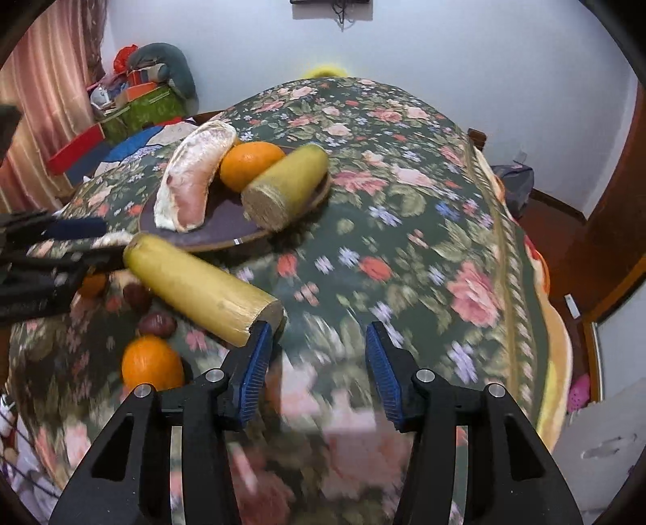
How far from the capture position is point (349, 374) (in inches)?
4.97

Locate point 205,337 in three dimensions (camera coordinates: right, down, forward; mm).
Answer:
(-68, 43, 140)

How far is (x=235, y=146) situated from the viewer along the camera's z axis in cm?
20.9

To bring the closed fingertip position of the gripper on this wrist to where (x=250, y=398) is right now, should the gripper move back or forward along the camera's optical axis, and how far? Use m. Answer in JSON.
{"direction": "back", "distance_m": 0.055}

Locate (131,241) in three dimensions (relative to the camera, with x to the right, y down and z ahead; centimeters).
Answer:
(-12.0, -1.7, 13.0)

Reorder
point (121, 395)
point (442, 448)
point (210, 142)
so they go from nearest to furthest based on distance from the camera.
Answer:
point (442, 448), point (121, 395), point (210, 142)

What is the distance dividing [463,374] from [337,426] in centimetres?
9.2

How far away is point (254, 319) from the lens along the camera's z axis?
0.114m

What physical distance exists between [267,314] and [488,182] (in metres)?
0.378

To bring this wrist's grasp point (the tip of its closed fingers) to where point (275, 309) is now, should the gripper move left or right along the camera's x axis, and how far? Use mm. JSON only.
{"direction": "left", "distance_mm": 21}

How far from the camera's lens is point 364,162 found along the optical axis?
0.282m

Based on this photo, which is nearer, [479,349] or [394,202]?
[479,349]

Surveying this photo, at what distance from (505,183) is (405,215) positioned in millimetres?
1175

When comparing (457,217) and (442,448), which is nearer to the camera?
(442,448)

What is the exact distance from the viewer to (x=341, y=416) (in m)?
0.112

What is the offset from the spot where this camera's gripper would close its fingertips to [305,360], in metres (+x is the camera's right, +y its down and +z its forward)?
(-0.007, 0.015, 0.002)

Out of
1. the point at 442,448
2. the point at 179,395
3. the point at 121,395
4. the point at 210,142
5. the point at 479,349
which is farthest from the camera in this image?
the point at 210,142

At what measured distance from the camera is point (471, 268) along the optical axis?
18.6 centimetres

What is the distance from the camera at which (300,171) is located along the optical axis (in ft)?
0.574

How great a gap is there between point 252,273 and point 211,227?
2.75 inches

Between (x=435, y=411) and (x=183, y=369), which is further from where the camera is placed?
(x=183, y=369)

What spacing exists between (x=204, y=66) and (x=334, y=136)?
1.480m

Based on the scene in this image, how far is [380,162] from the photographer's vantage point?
0.939 ft

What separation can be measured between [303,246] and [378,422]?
129mm

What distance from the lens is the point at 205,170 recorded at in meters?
0.197

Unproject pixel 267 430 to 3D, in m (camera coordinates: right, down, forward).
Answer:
(-0.024, 0.082, 0.105)

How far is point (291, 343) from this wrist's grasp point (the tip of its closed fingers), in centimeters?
1.9
